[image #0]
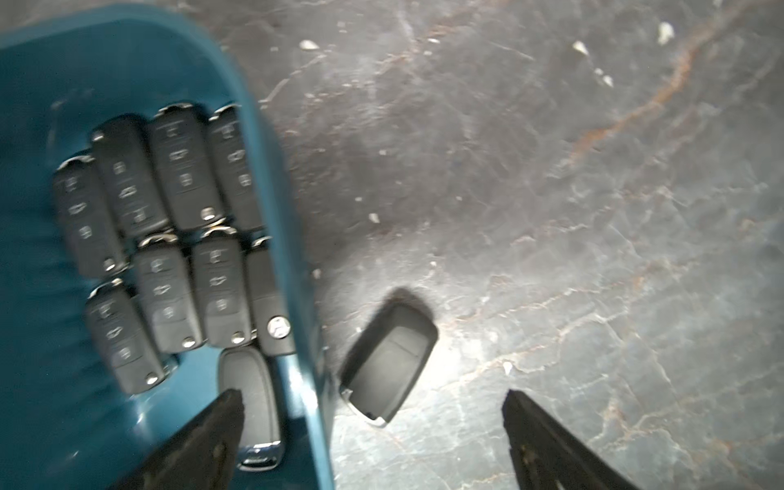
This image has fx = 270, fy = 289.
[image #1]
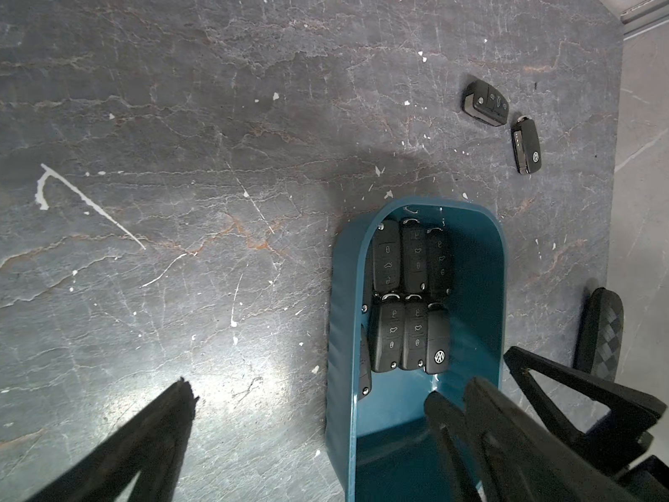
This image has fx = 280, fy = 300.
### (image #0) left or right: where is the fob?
Left.

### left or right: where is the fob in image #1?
Right.

